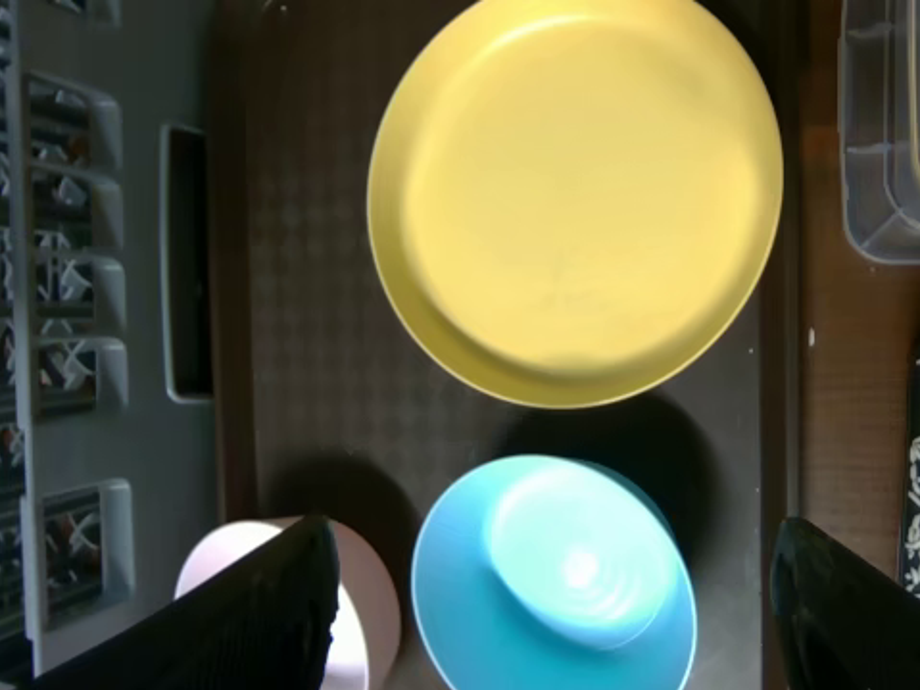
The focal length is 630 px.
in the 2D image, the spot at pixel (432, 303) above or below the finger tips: Above.
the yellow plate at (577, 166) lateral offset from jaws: Right by 1 cm.
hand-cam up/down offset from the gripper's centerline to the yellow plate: Up by 3 cm.
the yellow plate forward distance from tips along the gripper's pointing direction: 21 cm.
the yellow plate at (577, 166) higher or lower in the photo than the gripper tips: Higher.
